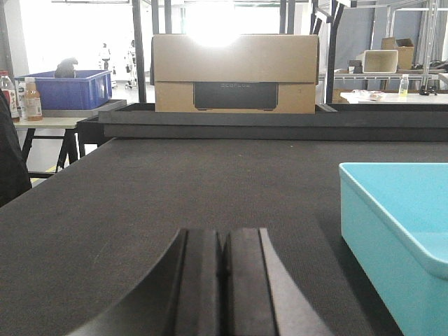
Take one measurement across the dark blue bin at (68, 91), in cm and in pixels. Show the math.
Actual span ≈ 14.1 cm
Edges: (68, 77), (68, 109)
Span in pixels = 109 − 77 = 32 px
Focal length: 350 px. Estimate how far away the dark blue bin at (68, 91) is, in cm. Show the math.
Depth = focal length × actual span ÷ span in pixels = 350 × 14.1 ÷ 32 = 154.2 cm
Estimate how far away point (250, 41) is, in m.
0.959
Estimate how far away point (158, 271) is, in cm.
8.6
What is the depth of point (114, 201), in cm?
59.5
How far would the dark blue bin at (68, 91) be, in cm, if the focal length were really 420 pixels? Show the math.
Depth = focal length × actual span ÷ span in pixels = 420 × 14.1 ÷ 32 = 185.1 cm
